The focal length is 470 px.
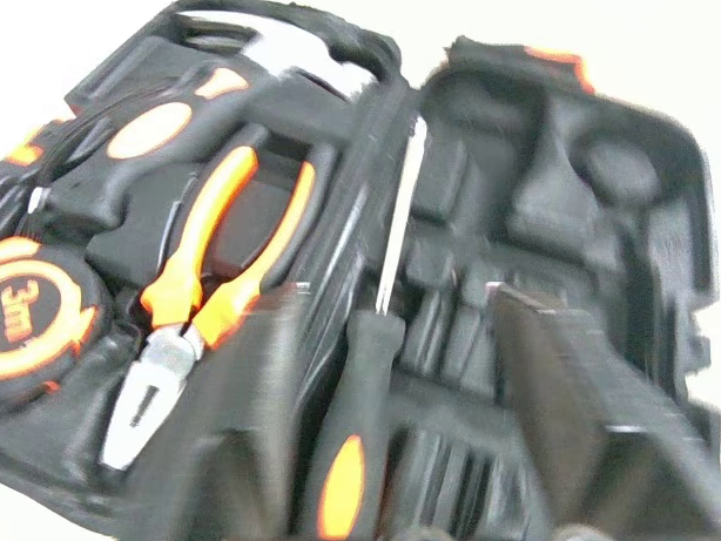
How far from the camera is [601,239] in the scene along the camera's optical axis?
0.645ft

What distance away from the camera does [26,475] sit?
12.4cm

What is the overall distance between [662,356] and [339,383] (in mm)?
122

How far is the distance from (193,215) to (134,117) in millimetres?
57

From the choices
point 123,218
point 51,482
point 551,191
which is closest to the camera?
point 51,482

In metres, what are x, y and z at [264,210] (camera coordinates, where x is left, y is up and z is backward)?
(0.037, 0.023, -0.181)

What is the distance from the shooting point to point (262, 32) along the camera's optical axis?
0.756 ft

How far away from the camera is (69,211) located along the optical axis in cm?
16.4

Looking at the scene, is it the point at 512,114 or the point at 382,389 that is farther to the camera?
the point at 512,114

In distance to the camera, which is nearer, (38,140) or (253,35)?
(38,140)

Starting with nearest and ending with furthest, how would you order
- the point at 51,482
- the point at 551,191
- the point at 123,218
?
the point at 51,482 < the point at 123,218 < the point at 551,191

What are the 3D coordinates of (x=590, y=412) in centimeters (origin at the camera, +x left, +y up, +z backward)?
(-3.1, -1.9, -6.3)

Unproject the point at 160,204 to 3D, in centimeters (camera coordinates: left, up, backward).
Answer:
(7.3, 2.4, -17.0)

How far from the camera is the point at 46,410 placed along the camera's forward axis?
0.13m

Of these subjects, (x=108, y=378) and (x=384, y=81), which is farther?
(x=384, y=81)

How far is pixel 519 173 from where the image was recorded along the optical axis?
21.3cm

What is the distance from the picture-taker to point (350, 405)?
0.14 m

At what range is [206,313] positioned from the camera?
0.15 meters

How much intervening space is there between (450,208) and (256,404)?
14.9cm

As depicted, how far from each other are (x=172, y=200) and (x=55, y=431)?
0.08 metres

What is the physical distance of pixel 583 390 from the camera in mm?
65

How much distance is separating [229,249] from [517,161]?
137 millimetres

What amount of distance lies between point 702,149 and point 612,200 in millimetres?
44
